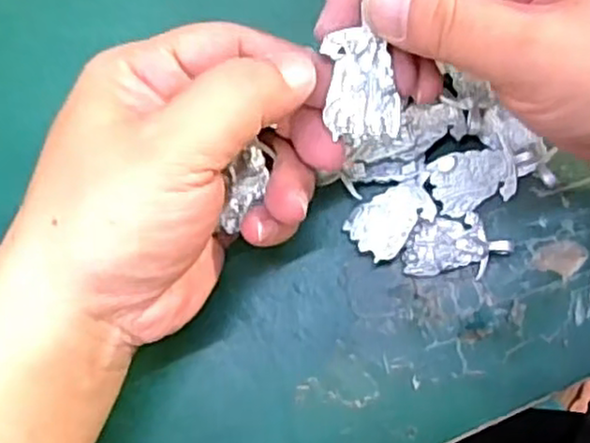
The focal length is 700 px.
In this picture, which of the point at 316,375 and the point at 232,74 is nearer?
the point at 232,74

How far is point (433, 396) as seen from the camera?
26.4 centimetres

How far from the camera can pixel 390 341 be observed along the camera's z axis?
0.27 meters

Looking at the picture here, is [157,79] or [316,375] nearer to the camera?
[157,79]

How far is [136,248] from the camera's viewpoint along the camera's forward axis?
0.20 m

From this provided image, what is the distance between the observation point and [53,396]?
217mm

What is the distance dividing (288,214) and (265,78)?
0.145ft

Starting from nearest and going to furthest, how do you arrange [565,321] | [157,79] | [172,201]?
[172,201] → [157,79] → [565,321]

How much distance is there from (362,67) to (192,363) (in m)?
0.13

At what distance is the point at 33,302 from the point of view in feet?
0.68

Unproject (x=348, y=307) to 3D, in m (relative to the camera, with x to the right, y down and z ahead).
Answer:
(0.021, 0.034, 0.273)

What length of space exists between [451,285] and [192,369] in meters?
0.11

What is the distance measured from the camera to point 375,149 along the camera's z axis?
0.27 metres

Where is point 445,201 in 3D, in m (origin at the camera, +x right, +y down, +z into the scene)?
(0.059, -0.008, 0.272)

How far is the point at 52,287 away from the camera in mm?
208

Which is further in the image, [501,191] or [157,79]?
[501,191]

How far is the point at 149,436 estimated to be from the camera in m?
0.27

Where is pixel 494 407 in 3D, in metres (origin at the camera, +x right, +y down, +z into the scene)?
(0.078, 0.073, 0.260)

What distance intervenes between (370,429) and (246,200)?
0.10 m

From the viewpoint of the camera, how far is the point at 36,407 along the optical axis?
0.21 meters

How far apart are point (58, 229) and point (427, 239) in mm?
131

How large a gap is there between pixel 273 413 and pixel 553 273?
123mm

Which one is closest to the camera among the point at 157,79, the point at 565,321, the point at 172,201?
the point at 172,201
